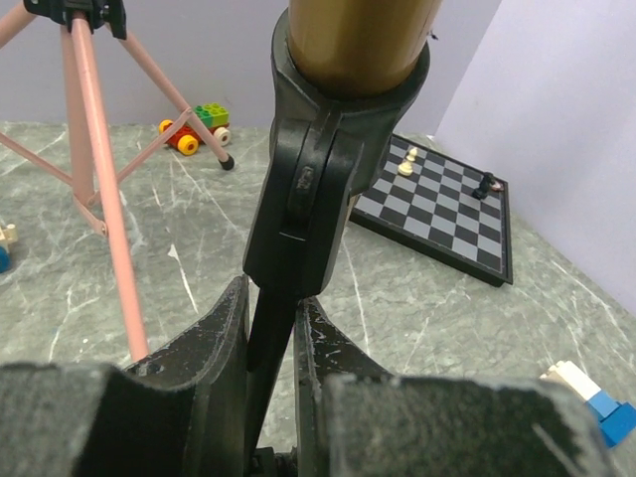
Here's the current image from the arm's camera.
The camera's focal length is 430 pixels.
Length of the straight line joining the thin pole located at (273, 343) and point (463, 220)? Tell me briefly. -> A string stretched from the thin pole located at (273, 343) to point (463, 220) would measure 595 millimetres.
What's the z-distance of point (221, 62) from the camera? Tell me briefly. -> The estimated depth of point (221, 62) from the camera is 645 millimetres.
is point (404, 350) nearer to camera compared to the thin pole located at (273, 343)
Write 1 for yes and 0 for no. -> 0
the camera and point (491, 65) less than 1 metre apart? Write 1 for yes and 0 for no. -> 1
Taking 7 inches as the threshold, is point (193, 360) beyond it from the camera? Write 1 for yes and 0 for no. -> 0
